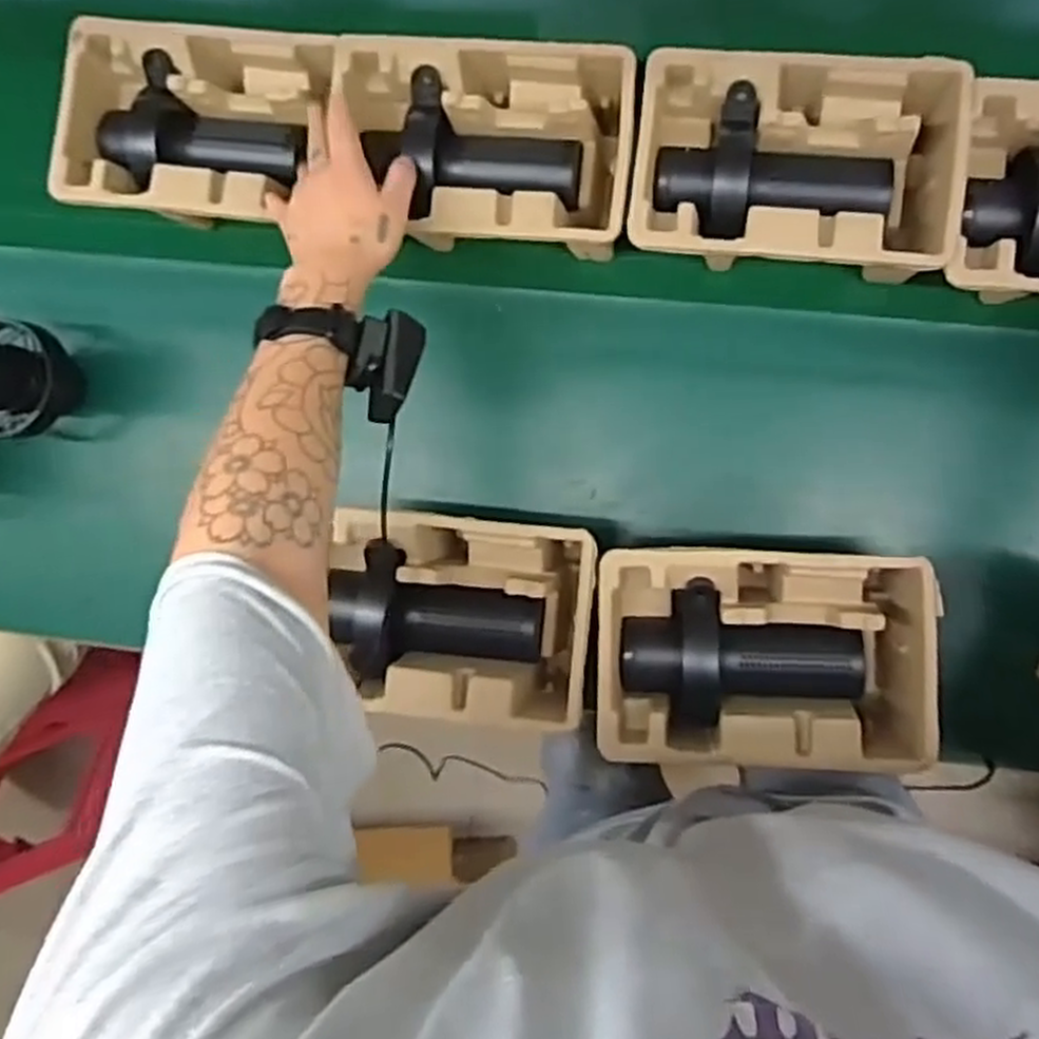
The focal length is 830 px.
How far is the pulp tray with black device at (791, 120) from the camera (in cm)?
63.7
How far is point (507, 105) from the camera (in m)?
0.61
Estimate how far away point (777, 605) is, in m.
0.57
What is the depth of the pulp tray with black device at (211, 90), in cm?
67.0
